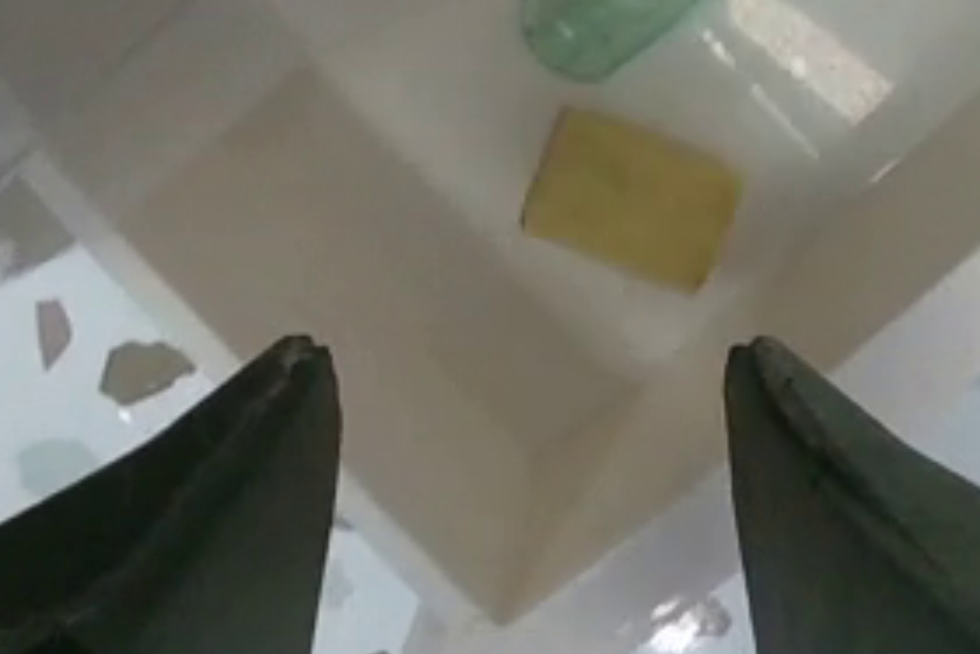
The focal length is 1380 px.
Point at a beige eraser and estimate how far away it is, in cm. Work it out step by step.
Location: (638, 201)
Endpoints: (542, 165), (725, 233)
Size in the image = sqrt((725 - 542)^2 + (233 - 165)^2) = 195 px
True size: about 3.4 cm
Depth = focal length * true size / size in the image = 1380 * 3.4 / 195 = 24.1 cm
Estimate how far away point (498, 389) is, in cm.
23.1
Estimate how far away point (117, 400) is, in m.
0.27
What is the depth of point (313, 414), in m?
0.14
